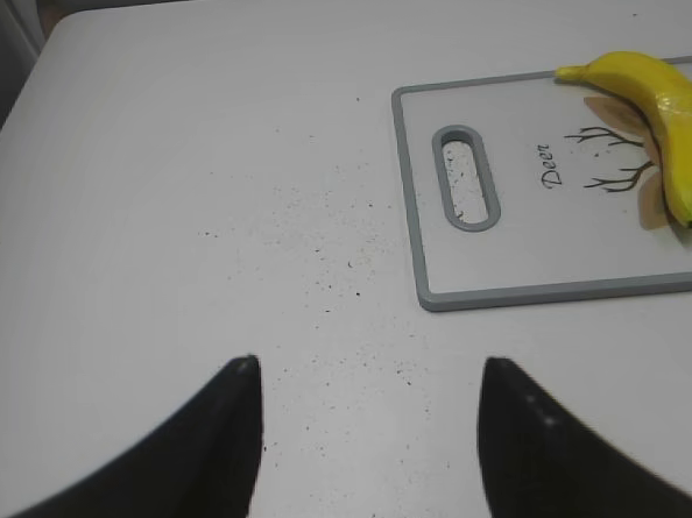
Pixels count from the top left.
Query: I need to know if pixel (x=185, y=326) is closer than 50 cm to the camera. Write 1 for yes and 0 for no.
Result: 1
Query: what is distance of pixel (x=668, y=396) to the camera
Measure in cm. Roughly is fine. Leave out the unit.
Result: 33
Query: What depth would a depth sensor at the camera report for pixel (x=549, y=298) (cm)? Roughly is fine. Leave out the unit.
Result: 37
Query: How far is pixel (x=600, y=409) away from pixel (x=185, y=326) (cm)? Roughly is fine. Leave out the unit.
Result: 26
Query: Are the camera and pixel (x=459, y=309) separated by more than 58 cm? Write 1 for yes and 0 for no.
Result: 0
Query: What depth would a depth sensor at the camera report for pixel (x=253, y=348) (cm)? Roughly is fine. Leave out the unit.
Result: 37
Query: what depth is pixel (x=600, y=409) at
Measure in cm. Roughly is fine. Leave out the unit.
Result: 33
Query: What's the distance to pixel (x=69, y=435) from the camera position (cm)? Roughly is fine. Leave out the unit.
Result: 35
